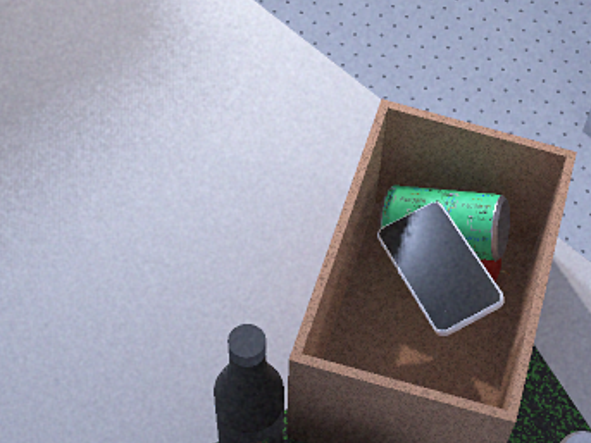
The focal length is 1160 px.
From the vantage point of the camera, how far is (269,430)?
1.022 metres

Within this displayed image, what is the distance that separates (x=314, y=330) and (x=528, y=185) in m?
0.290

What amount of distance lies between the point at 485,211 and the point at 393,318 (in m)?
0.163

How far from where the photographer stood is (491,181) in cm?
118.3

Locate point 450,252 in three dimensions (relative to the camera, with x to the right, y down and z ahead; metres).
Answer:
(0.146, 0.029, 1.083)

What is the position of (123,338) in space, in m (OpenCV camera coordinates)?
(-0.171, 0.118, 1.190)

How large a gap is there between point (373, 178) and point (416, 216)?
3.21 inches

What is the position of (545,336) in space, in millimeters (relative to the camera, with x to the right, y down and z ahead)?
(262, 122, 1195)

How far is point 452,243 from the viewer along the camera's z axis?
3.573 feet

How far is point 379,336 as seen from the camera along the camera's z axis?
1.189m

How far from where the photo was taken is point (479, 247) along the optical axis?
1121 millimetres

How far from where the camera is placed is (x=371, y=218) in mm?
1269

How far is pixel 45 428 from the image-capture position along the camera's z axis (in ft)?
3.729

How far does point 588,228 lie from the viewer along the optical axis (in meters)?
2.404

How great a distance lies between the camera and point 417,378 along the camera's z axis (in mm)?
1164
